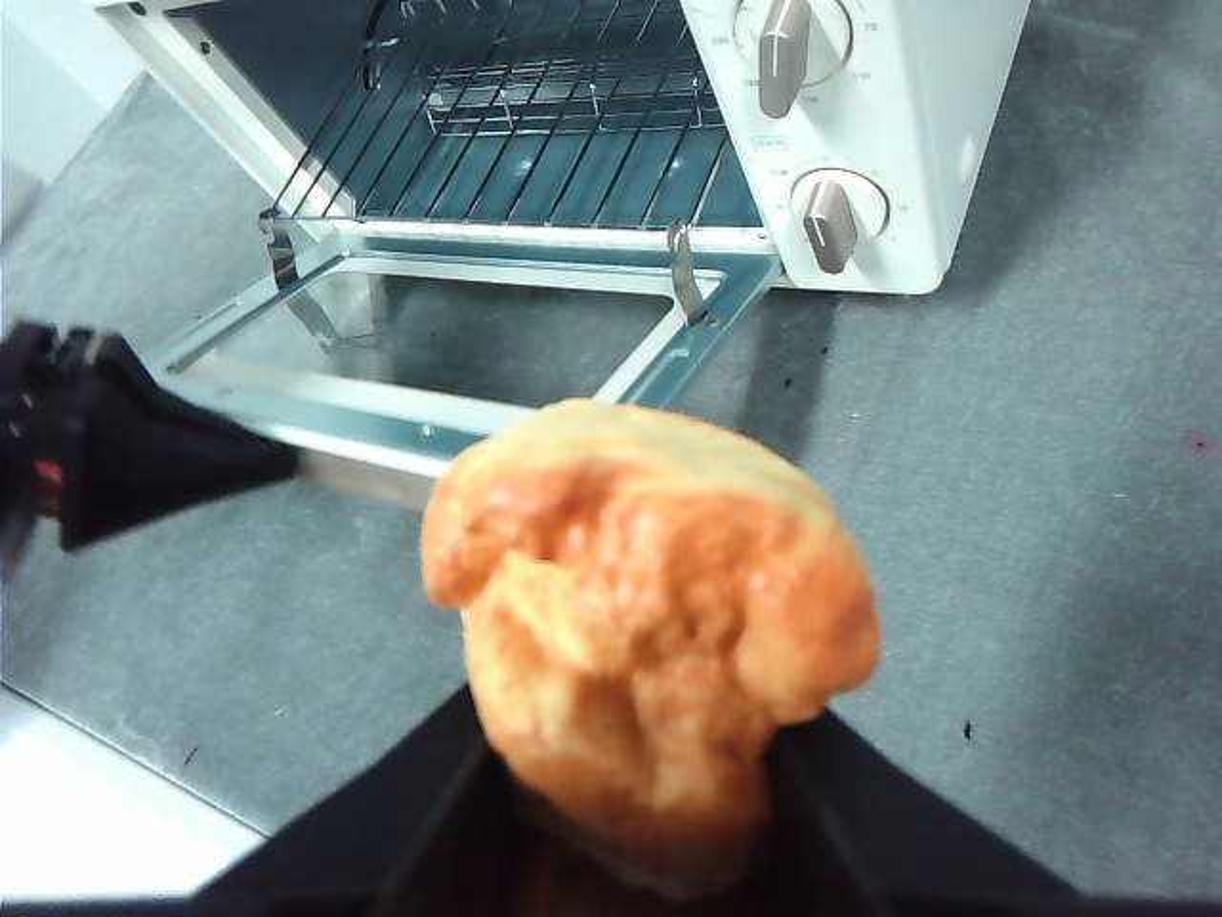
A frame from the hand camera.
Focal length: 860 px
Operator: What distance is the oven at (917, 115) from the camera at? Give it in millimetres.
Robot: 276 millimetres
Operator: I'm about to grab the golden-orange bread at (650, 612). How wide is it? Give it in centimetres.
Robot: 4.3 centimetres
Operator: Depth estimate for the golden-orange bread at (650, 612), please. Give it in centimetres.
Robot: 8.0 centimetres
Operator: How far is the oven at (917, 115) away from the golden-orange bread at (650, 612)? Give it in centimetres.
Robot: 24.9 centimetres
